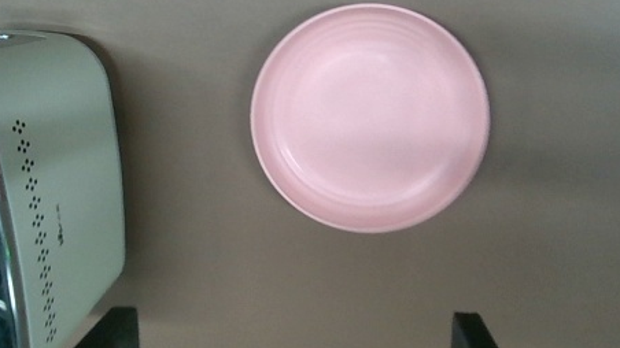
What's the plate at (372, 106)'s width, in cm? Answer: 20.4 centimeters
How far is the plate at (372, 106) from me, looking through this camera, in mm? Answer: 465 millimeters
